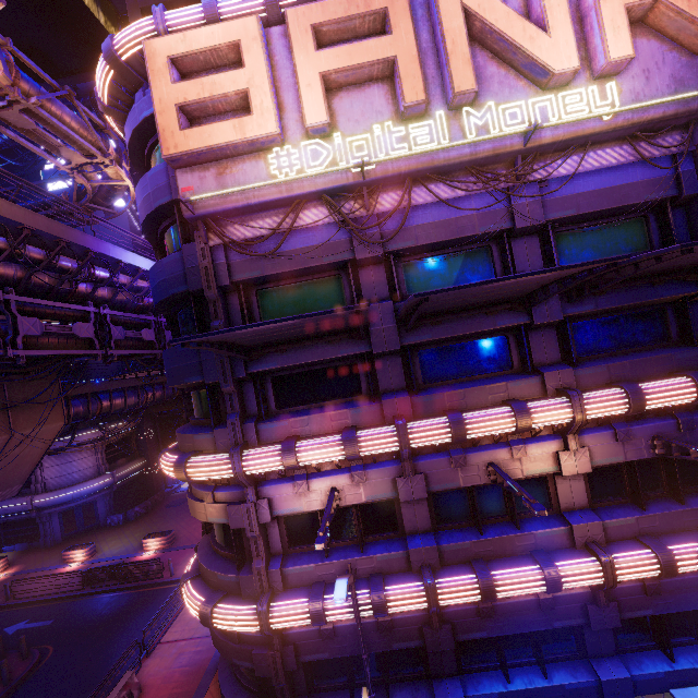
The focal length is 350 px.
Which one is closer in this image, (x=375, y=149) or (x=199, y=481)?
(x=375, y=149)

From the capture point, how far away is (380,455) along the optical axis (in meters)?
11.2

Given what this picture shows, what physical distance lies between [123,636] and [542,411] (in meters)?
22.4

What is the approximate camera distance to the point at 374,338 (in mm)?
10938

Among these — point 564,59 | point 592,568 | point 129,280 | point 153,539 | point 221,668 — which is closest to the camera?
point 564,59

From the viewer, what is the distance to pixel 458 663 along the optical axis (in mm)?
11406

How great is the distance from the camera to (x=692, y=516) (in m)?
10.5

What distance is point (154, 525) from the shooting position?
1208 inches

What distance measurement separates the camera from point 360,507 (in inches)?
464

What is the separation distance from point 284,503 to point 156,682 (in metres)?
10.8

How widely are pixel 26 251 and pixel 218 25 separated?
11184 mm

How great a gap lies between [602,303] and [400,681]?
542 inches

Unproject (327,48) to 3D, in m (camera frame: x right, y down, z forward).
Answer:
(-0.58, -8.16, 9.48)

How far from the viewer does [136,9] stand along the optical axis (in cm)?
1299

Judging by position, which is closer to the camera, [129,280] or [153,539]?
[129,280]

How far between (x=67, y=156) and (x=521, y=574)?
2559cm

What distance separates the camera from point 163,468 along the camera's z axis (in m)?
12.2

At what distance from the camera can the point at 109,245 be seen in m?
17.0

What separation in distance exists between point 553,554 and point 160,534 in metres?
26.9

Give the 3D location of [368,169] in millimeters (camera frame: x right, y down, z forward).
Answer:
(549, -5157, 10031)

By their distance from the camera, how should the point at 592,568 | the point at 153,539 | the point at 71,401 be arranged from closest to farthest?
the point at 592,568 → the point at 71,401 → the point at 153,539

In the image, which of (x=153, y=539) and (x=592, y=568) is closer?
(x=592, y=568)

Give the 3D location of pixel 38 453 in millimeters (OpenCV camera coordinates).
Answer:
(-16434, 5516, 18484)
